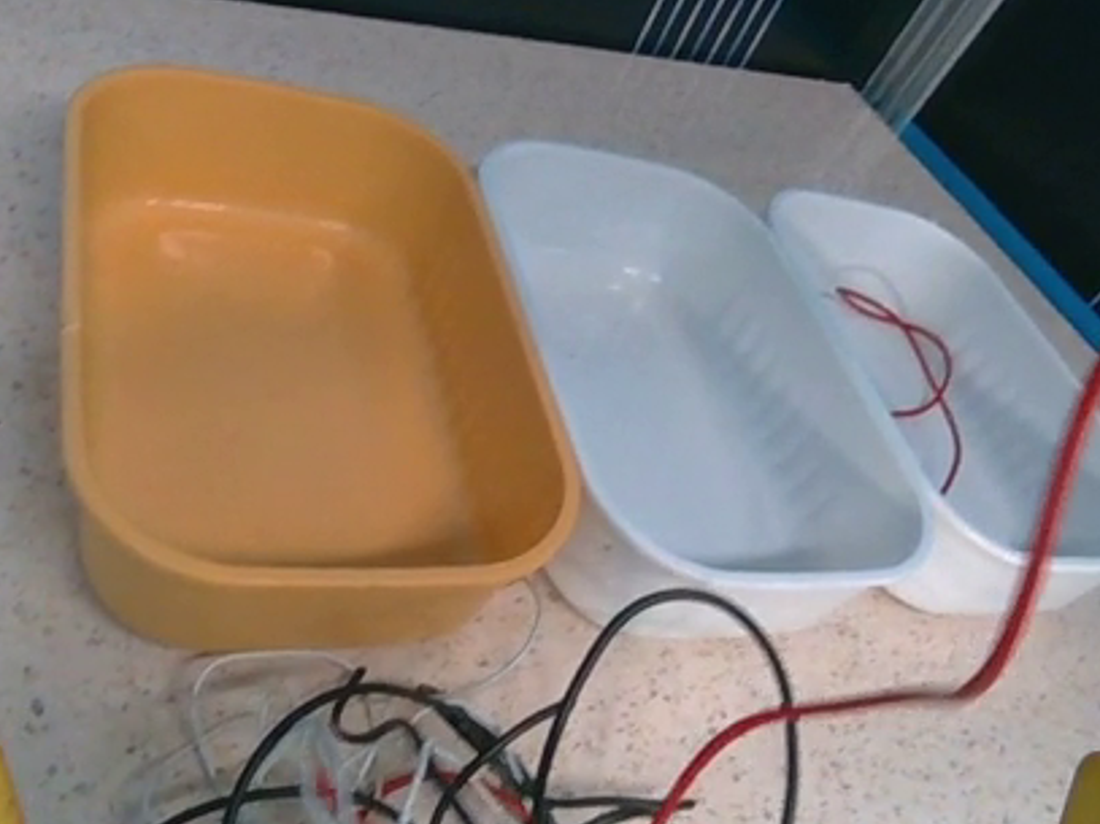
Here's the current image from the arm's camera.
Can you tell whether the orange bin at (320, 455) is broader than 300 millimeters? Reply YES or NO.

NO

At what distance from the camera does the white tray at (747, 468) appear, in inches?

19.6 inches

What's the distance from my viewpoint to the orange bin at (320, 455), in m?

0.403 meters

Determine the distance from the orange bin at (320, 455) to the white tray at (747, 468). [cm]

20.7 centimeters

